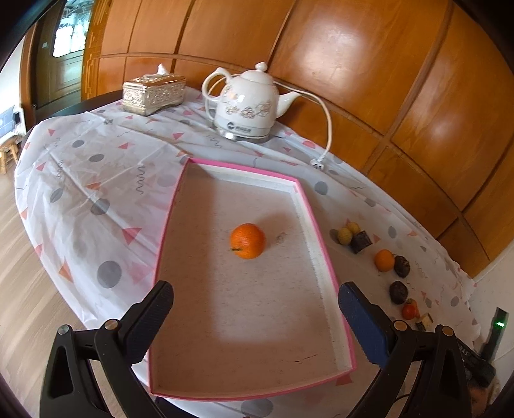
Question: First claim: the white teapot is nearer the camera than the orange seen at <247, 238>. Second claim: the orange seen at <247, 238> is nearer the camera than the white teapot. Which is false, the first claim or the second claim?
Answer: the first claim

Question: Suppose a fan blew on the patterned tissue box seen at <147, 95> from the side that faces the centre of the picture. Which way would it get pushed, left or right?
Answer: left

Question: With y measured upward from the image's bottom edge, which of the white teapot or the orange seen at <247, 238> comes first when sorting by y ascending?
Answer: the orange

